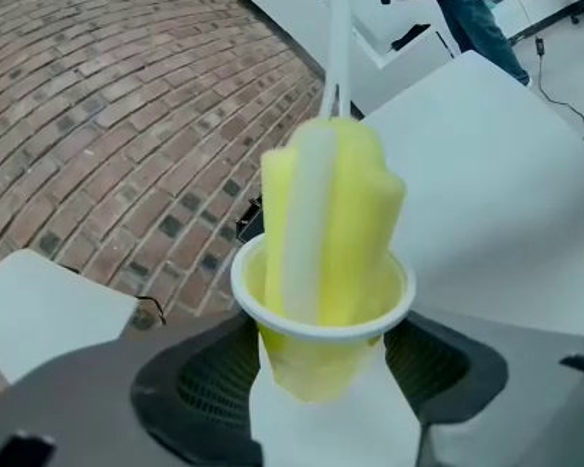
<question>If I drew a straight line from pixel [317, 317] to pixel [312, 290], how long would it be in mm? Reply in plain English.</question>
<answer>About 9 millimetres.</answer>
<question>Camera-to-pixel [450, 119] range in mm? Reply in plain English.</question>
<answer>Its depth is about 290 millimetres.</answer>
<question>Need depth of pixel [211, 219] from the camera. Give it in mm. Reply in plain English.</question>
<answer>It's 517 millimetres away.</answer>
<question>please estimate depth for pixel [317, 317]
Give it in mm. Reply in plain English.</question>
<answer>It's roughly 68 millimetres from the lens.</answer>
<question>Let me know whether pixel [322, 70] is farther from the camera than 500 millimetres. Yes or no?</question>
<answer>yes</answer>
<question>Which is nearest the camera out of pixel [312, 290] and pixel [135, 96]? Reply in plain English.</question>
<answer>Pixel [312, 290] is closer.</answer>
